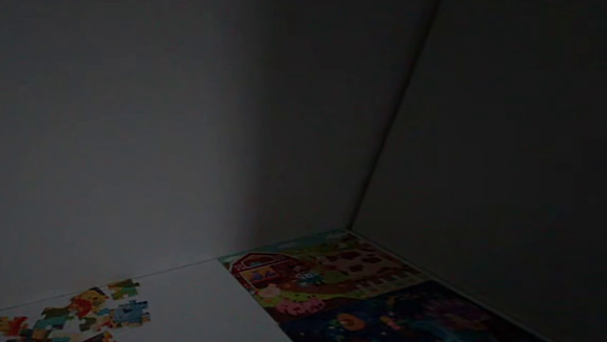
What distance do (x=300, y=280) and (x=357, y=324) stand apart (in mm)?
136

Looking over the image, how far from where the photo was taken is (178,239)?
0.61 m

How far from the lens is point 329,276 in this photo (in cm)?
65.0

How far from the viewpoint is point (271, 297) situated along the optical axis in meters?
0.56

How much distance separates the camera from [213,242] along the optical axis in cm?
66.0

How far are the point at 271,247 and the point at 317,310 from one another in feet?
0.75

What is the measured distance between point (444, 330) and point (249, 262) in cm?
33.7

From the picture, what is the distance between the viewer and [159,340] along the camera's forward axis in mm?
411

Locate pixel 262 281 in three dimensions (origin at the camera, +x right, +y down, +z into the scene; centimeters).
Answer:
(-5.8, 26.6, 60.3)

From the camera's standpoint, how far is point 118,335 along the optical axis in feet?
1.32

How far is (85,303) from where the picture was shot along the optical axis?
458 millimetres

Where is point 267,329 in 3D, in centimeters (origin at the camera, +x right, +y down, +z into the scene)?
(-3.5, 32.4, 48.0)

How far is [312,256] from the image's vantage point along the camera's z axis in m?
0.72

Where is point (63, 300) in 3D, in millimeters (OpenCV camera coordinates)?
(-419, 299, 458)

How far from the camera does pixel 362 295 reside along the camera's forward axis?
60.4 cm
